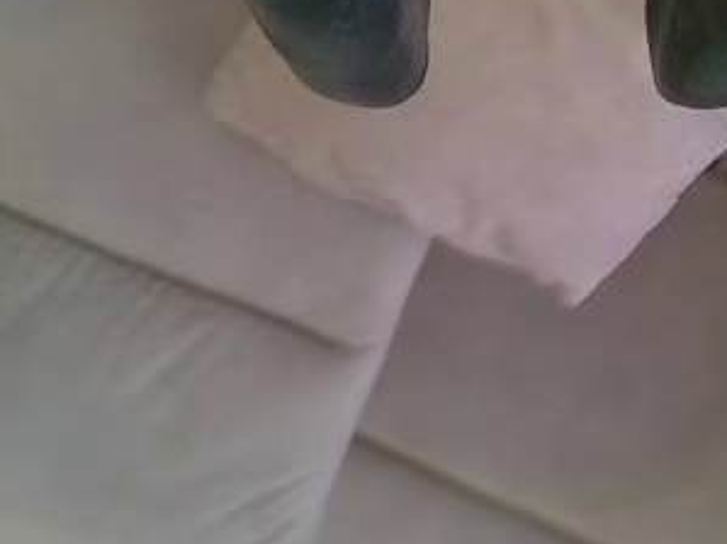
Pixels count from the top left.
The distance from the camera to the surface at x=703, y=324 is 33.4 inches.
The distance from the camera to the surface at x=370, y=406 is 35.1 inches.
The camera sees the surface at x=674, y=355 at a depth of 33.5 inches.
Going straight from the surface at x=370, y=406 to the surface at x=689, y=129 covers 15.0 inches.
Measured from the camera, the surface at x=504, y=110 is 25.4 inches away.
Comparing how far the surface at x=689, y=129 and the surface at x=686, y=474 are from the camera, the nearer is the surface at x=689, y=129.
